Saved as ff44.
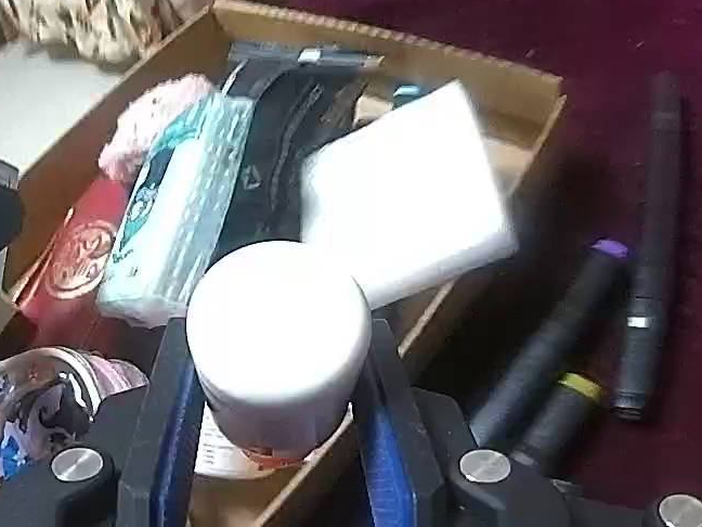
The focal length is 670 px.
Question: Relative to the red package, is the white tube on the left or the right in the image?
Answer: right

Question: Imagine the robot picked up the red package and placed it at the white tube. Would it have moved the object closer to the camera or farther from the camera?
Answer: closer

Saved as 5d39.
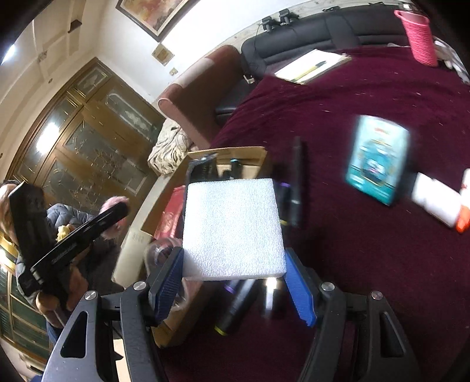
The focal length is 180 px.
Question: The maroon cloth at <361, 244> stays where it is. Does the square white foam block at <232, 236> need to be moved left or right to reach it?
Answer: right

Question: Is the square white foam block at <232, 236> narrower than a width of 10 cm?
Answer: yes

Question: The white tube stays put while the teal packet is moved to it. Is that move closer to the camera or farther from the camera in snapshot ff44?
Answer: closer

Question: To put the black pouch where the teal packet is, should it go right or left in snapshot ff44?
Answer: left

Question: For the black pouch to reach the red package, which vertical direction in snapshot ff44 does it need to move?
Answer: down

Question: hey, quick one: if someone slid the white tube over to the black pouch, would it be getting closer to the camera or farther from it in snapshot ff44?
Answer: farther

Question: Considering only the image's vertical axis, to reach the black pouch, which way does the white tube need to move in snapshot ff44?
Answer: up

